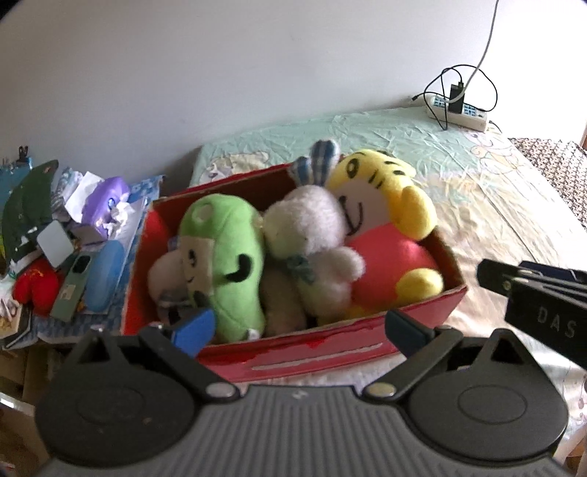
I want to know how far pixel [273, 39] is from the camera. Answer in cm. 48.0
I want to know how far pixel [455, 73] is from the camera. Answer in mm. 539
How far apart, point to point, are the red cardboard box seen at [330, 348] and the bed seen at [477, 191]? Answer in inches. 16.1
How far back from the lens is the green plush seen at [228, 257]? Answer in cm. 19.5
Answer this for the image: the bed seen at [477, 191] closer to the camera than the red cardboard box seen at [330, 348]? no
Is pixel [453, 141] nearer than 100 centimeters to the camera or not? yes
